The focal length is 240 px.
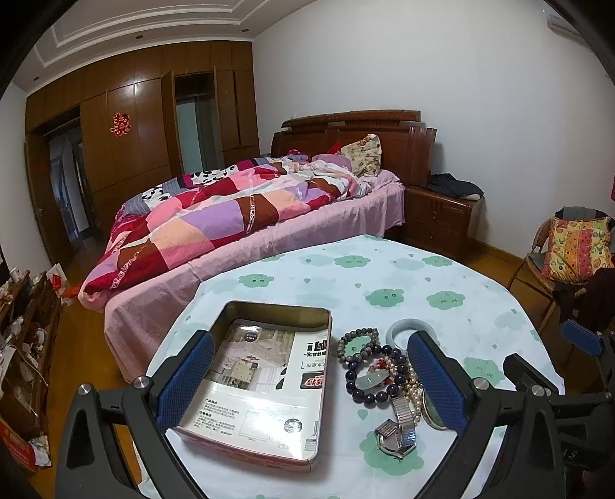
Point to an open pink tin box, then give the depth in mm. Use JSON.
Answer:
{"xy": [265, 379], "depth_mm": 256}

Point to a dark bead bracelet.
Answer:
(379, 374)

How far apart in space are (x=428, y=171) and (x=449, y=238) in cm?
53.2

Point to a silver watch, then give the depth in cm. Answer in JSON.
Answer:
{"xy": [398, 426], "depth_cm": 19.2}

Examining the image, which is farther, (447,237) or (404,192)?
(404,192)

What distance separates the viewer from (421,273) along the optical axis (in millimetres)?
414

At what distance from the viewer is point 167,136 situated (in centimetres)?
236.1

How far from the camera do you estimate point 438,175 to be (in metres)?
1.60

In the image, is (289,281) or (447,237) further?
(447,237)

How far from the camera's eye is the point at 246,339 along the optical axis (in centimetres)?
31.1

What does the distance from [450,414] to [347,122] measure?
7.832 ft

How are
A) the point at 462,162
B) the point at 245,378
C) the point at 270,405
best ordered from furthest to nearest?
the point at 462,162
the point at 245,378
the point at 270,405

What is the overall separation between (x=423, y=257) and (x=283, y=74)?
3191 millimetres

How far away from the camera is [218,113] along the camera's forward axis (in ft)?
8.69

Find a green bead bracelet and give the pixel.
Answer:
[357,341]

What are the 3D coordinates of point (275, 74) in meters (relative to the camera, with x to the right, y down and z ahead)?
(-0.485, -2.643, 2.459)

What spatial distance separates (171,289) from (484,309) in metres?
0.90

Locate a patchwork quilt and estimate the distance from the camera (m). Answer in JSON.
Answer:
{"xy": [215, 214], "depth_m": 0.928}

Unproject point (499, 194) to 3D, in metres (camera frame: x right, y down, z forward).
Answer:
(1.421, -0.529, 1.299)

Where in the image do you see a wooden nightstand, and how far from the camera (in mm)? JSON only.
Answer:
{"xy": [441, 218], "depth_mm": 1425}

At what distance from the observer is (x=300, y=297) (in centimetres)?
39.1

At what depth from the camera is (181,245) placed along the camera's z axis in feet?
2.66

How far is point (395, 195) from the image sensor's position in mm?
1525
